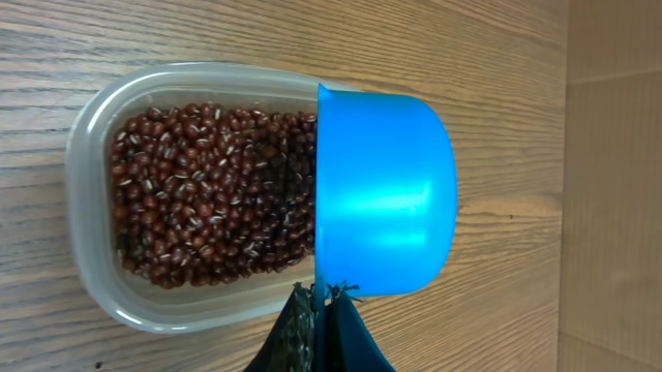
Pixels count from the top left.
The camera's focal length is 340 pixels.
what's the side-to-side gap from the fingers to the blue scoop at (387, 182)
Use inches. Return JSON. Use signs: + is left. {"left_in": -0.7}
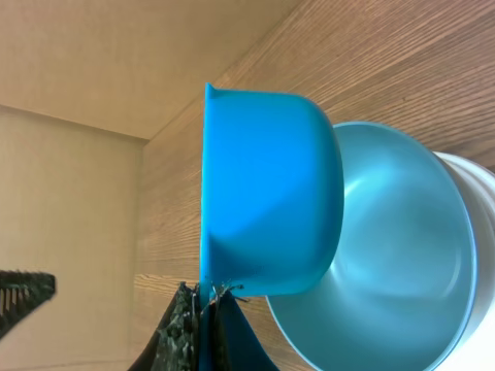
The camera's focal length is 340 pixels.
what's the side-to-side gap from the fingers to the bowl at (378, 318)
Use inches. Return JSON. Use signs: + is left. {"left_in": -5.0}
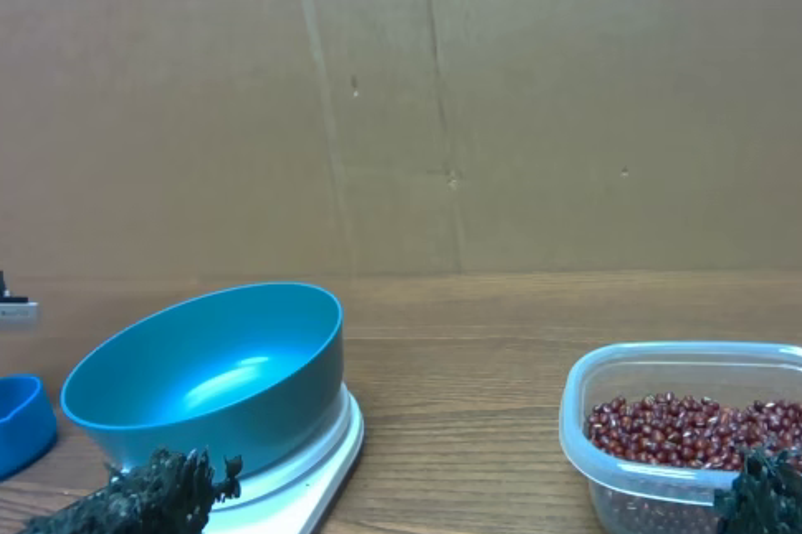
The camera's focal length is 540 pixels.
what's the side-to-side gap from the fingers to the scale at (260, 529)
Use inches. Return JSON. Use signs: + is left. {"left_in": 4.8}
